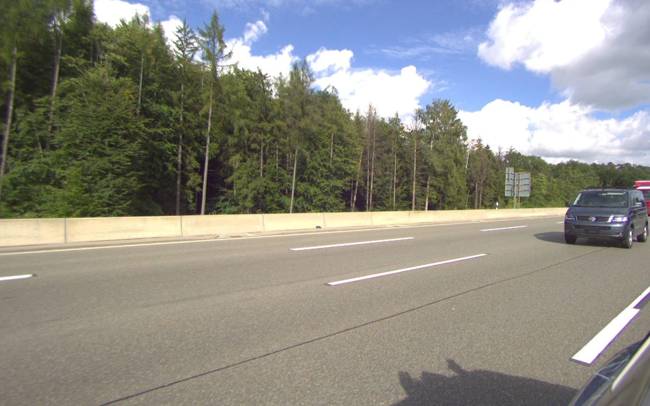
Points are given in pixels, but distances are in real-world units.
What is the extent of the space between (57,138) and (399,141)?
5260 cm

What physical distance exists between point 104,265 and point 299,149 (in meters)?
38.6

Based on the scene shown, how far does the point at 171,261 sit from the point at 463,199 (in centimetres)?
7352

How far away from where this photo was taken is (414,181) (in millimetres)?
60964

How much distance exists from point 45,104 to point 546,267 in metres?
39.5

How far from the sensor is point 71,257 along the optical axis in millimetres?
8672

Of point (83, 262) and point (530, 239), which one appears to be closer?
point (83, 262)

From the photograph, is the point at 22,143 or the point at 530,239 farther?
the point at 22,143

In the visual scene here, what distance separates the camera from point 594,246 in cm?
1159

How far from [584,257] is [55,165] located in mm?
38726

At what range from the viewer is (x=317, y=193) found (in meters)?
50.2

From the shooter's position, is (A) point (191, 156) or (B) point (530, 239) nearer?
(B) point (530, 239)

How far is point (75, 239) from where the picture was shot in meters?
11.0

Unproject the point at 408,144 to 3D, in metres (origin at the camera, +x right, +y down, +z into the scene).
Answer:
(15.80, -10.74, 66.40)

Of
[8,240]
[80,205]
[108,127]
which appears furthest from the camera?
[108,127]

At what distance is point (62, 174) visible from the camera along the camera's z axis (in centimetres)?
3055

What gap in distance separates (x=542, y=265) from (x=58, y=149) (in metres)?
38.7

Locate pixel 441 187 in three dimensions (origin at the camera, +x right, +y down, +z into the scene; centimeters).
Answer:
(2474, -318, 7427)

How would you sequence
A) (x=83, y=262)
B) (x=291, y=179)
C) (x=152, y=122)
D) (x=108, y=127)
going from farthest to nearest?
(x=291, y=179) > (x=152, y=122) > (x=108, y=127) > (x=83, y=262)

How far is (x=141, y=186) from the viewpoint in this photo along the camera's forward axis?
39.0 meters

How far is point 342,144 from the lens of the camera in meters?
51.0

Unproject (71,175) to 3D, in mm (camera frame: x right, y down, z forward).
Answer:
(-20527, -2175, 28304)

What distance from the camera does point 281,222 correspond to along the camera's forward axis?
52.5 feet
